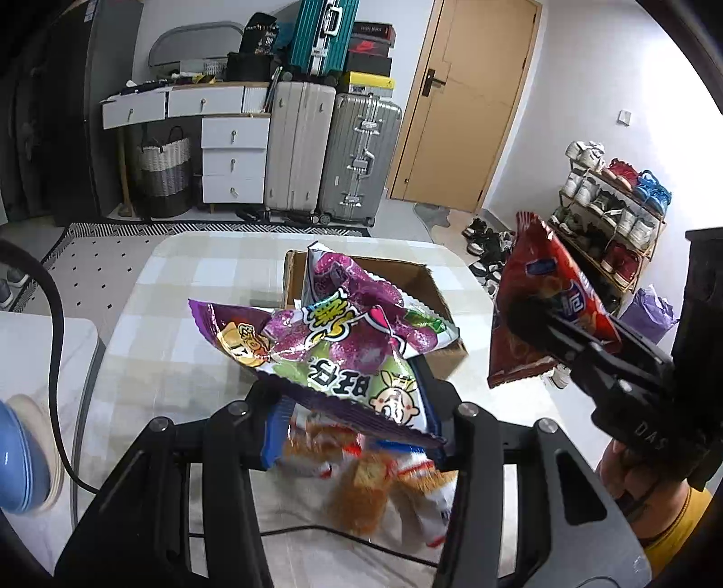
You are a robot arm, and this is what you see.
The table at (149, 344) and the purple snack bag at (334, 348): distance? Tell me briefly.
Approximately 1.3 ft.
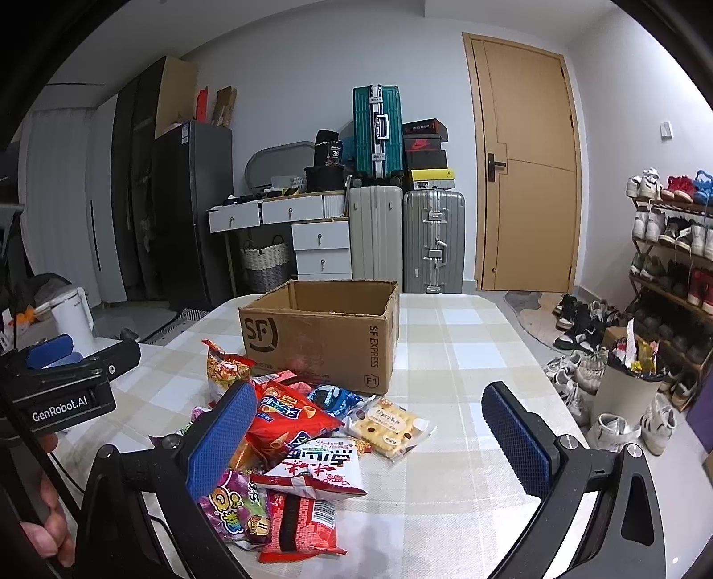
The cracker pack at (390, 426) and point (296, 327): distance? Tell me briefly.
Approximately 0.5 ft.
